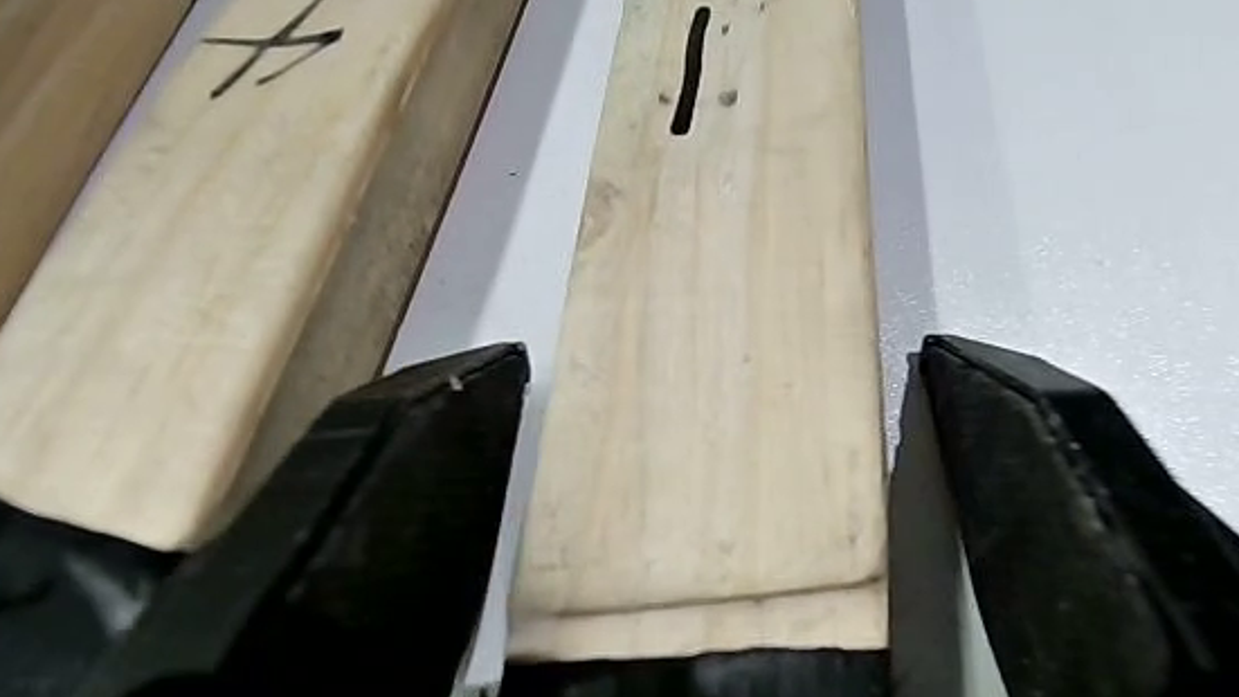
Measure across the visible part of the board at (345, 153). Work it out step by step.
Actual span: about 5.2 cm
Edges: (194, 50), (439, 217)
Span in pixels = sqrt((439 - 194)^2 + (217 - 50)^2) = 297 px
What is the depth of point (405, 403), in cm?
7.4
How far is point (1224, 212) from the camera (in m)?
0.110
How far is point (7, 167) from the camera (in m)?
0.123
